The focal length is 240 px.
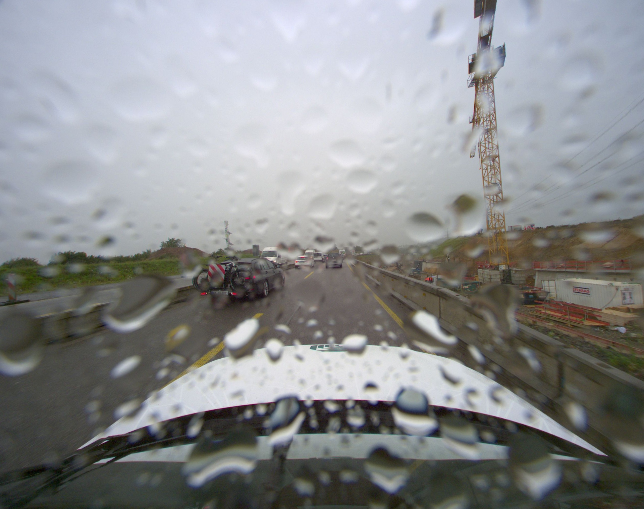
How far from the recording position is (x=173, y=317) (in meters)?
6.31

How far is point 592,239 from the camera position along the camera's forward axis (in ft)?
189

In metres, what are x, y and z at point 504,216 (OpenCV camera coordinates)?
(24.50, -4.99, 33.24)

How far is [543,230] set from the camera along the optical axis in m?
75.3

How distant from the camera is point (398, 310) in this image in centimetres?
686

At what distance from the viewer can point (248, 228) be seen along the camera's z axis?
281 inches

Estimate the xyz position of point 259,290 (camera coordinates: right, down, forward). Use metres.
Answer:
(-2.04, 1.12, 7.33)

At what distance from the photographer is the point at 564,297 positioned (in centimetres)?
2739

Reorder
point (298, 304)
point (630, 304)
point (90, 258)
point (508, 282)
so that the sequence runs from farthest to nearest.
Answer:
point (90, 258) > point (508, 282) > point (630, 304) > point (298, 304)

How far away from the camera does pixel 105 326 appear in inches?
221

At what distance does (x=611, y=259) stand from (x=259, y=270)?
48601 mm

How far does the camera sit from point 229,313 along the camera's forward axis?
6.76 meters

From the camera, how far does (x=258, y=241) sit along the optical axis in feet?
23.6

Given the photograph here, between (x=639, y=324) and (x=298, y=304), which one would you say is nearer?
(x=298, y=304)

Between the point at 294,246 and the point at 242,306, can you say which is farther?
the point at 294,246

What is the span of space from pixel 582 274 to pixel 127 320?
160 feet

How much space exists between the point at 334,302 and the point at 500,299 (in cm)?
3189

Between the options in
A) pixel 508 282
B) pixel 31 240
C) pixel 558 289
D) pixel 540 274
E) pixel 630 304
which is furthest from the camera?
pixel 540 274

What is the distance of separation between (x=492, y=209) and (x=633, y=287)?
50.5 ft

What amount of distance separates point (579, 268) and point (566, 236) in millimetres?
46310

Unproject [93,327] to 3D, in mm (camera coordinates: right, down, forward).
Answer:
(-5123, 1619, 5302)

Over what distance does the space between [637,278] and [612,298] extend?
943 cm
